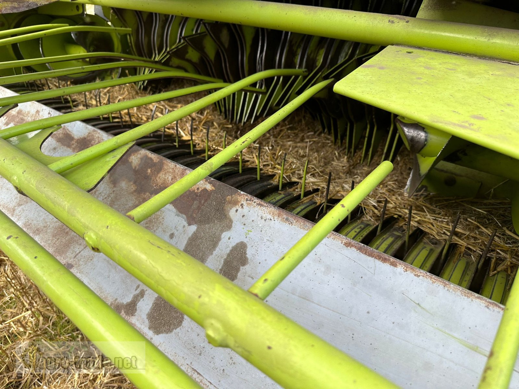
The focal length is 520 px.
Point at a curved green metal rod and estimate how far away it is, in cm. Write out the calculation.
Location: (166, 119)
Edge pixels: (52, 168), (301, 69)
Apparent size = sqrt((301 - 52)^2 + (168 - 69)^2) = 268 px
Actual size: about 48.0 cm
Distance = focal length * actual size / apparent size = 520 * 48.0 / 268 = 93.1 cm
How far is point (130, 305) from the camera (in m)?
1.018
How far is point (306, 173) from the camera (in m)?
1.428
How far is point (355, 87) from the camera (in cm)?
72.6
